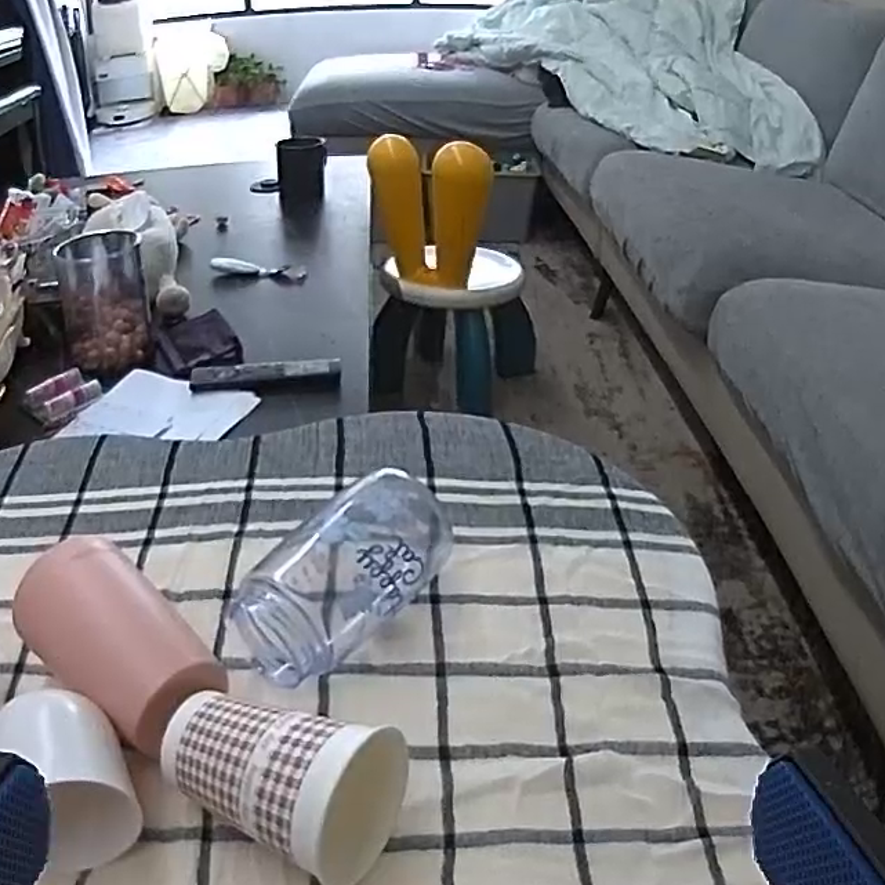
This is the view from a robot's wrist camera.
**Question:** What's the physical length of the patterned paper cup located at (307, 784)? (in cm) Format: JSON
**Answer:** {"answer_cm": 10.1}

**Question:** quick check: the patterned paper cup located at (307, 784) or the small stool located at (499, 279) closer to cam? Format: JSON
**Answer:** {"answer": "patterned paper cup"}

